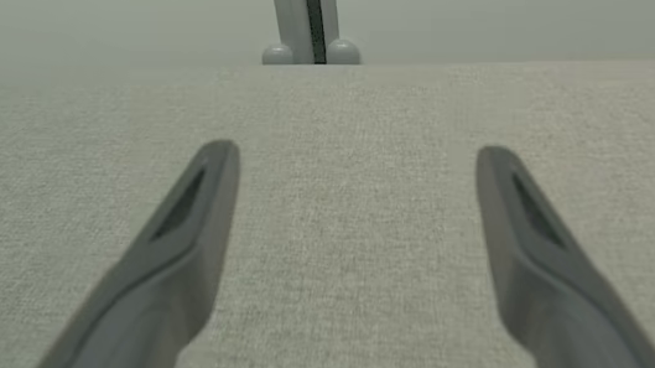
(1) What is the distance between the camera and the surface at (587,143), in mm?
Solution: The surface at (587,143) sits about 293 millimeters away.
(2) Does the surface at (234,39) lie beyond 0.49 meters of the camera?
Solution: Yes
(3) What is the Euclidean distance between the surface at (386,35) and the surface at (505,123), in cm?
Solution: roughly 40.2 centimeters
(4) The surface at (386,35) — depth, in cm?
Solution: Its depth is about 69.2 centimeters.
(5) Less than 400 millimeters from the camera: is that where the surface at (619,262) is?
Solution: Yes
